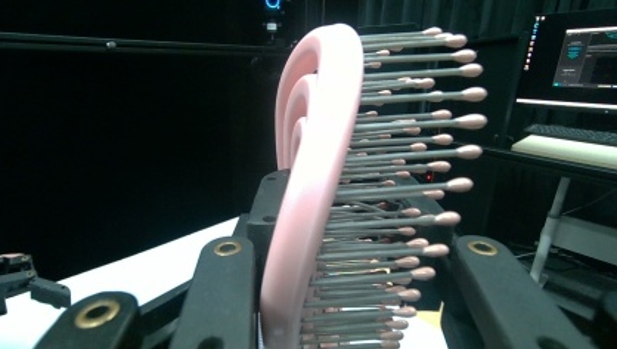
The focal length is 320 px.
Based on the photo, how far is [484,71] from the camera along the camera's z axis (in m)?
1.479

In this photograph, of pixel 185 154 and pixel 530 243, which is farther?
pixel 530 243

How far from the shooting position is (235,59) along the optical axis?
4.227 feet

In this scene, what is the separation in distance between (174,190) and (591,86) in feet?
5.381

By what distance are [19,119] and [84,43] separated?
10.86 inches

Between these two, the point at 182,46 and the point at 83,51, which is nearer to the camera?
the point at 83,51

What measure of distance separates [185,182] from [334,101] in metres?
1.321

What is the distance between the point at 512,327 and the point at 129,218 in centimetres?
132.2

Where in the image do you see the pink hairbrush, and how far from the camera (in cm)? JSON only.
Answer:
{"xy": [313, 190], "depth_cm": 5.8}

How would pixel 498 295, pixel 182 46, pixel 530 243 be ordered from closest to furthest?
pixel 498 295, pixel 182 46, pixel 530 243

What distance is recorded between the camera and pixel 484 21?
1682 mm

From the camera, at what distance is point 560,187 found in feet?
4.288

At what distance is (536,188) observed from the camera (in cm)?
159.7

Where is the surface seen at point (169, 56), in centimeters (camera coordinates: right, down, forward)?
(-48.2, -40.6, 110.3)

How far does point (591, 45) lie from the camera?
1.177 metres

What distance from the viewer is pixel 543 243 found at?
54.86 inches

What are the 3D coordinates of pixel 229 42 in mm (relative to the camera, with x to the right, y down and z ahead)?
(-308, -516, 1248)

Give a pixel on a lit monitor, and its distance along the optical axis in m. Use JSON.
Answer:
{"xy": [585, 64], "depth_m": 1.199}

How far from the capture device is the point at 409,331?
41.1 cm
